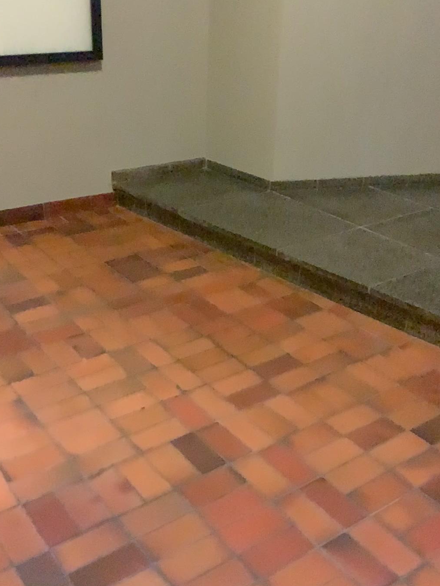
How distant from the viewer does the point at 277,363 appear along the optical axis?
8.99ft

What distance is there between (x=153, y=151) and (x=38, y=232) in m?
0.99

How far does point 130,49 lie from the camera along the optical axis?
160 inches

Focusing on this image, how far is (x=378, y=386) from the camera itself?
261 cm

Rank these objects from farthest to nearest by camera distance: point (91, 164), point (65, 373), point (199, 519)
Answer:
point (91, 164)
point (65, 373)
point (199, 519)

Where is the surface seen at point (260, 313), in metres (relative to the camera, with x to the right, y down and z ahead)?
(0.18, 0.09, 3.09)

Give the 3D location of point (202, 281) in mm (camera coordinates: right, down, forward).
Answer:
(-86, -56, 3382)

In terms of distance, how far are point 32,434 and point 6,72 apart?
220 centimetres

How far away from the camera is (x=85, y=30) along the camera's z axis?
3.85 meters

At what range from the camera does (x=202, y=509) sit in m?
2.01

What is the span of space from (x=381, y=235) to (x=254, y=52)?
1.34 m

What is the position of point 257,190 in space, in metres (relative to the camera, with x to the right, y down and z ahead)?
(0.23, -0.62, 4.17)

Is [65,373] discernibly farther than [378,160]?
No

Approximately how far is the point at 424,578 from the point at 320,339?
123 cm

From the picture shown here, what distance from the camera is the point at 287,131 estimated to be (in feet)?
13.4

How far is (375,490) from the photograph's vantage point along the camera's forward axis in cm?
209

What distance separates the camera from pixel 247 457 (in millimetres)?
2229

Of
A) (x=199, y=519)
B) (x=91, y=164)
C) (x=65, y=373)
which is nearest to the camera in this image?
(x=199, y=519)

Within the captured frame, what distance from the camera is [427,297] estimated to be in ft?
9.81

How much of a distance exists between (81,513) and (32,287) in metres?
1.53

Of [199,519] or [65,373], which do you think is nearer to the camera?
[199,519]

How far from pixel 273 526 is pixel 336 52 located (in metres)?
2.90
